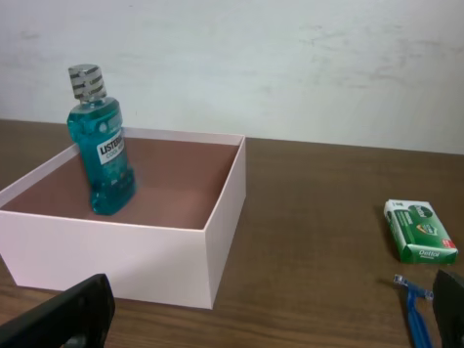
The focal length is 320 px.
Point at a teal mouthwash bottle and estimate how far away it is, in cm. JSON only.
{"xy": [95, 117], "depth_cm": 34.0}
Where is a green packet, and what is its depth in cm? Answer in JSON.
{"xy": [422, 239], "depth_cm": 34.0}
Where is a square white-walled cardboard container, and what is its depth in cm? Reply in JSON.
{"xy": [162, 263], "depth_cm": 25.9}
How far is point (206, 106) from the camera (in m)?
0.622
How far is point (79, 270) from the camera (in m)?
0.276
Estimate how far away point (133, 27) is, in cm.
56.7
